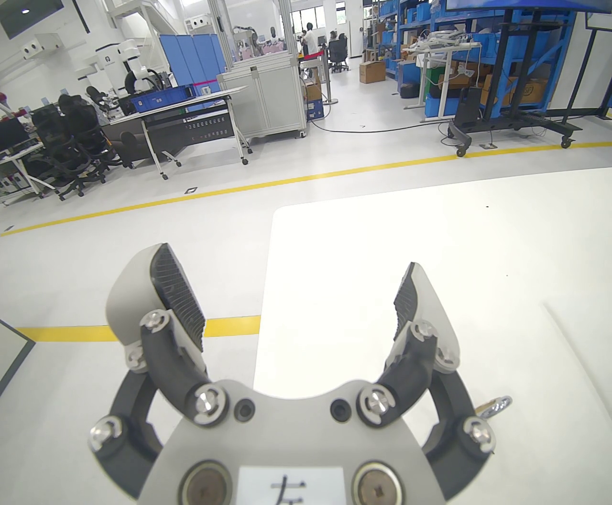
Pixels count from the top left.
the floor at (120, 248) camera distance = 6.3 ft
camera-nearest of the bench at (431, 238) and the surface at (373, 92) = the bench at (431, 238)
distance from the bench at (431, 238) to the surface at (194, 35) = 28.3 ft
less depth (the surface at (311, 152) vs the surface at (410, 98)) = the surface at (311, 152)
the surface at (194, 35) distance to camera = 19.2 ft
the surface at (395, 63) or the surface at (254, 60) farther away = the surface at (395, 63)
